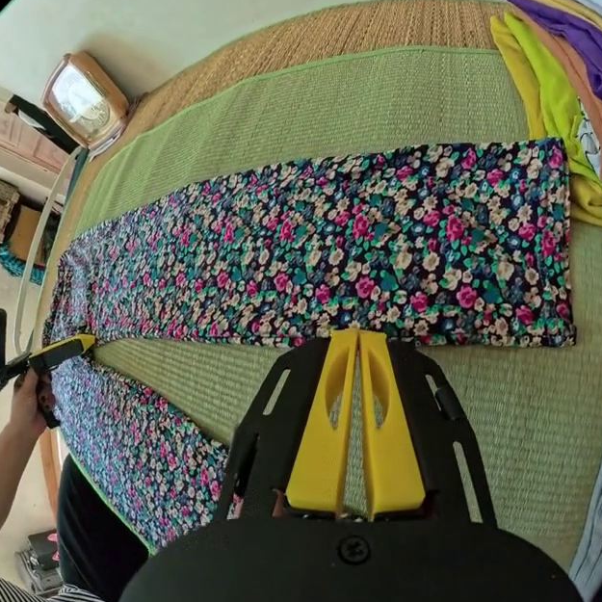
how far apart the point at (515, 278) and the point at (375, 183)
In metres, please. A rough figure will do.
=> It comes to 0.11m.
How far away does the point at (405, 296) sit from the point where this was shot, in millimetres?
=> Depth: 144mm.
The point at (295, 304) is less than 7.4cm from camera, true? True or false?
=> False
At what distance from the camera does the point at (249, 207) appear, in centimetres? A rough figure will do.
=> Somewhere near 22cm.
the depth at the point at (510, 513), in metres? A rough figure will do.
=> Estimated at 0.09m.
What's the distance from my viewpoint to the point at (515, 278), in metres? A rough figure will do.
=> The point at (515, 278) sits about 0.12m away.
